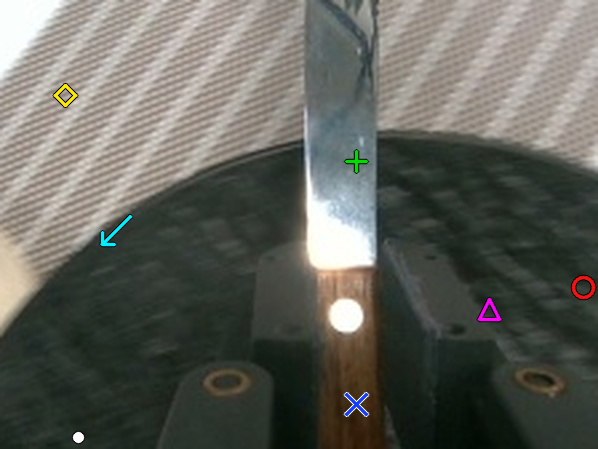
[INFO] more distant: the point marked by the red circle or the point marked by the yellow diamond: the point marked by the yellow diamond
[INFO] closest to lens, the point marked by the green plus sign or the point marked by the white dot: the point marked by the green plus sign
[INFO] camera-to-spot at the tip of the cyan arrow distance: 0.128 m
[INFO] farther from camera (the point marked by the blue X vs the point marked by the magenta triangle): the point marked by the magenta triangle
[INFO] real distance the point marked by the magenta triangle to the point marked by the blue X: 0.052 m
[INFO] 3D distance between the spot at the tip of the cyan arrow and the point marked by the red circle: 0.106 m
